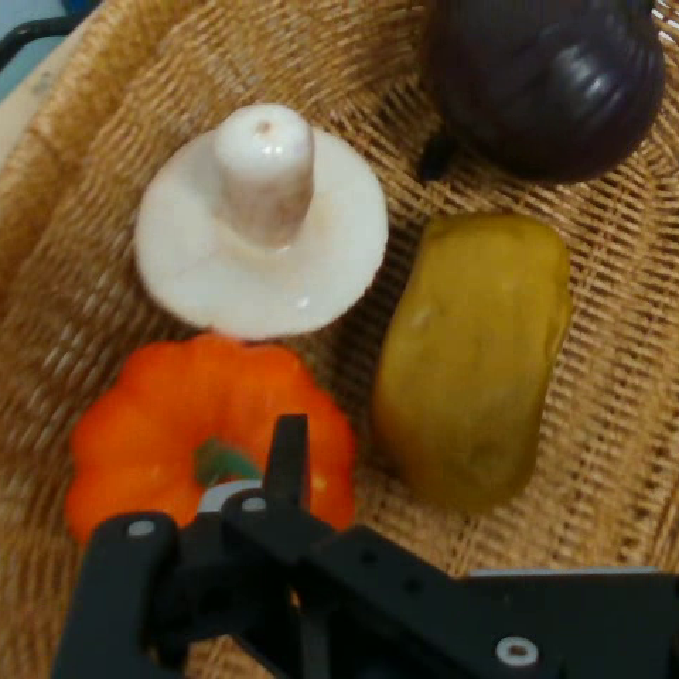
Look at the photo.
Width across the white mushroom, please.
A. 0.013 metres B. 0.043 metres C. 0.024 metres D. 0.078 metres
D
In the real world, how long is the yellow-brown potato?
A. 0.091 metres B. 0.390 metres C. 0.188 metres D. 0.808 metres
A
I need the width of the yellow-brown potato.
A. 0.032 metres B. 0.021 metres C. 0.048 metres
C
How far does the white mushroom @ [265, 228] sit from the dark purple onion @ [545, 78]?
A. 0.128 metres B. 0.064 metres C. 0.045 metres D. 0.090 metres
D
